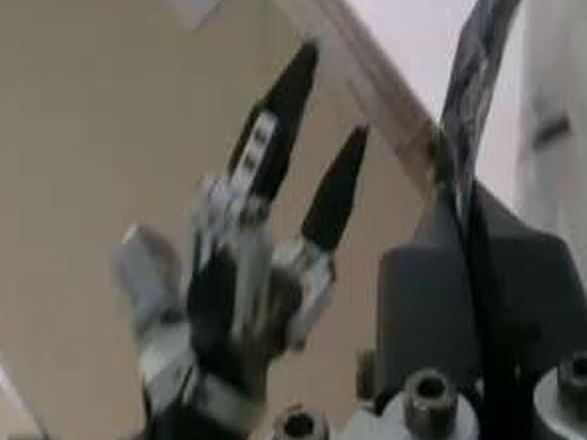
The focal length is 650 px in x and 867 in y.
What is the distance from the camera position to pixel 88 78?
7.740ft

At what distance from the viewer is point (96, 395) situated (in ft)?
7.408

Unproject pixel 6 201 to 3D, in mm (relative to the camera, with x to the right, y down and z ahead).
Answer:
(-937, -48, 2294)

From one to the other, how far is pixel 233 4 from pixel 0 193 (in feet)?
3.022

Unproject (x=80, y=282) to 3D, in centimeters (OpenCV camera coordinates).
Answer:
(-70.3, 15.5, 228.7)

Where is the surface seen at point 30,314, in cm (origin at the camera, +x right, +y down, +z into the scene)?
(-85.1, 23.1, 226.4)

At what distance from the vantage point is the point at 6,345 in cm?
225.0

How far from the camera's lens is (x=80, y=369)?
89.00 inches

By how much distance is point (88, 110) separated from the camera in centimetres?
234.8

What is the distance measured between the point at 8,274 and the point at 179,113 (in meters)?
0.679

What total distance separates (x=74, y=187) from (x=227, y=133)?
0.525 m

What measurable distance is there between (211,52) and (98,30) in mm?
387

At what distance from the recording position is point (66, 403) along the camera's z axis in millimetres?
2249

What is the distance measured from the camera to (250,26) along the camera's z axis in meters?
2.433

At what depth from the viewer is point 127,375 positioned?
225.9 centimetres

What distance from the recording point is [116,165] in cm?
233.5
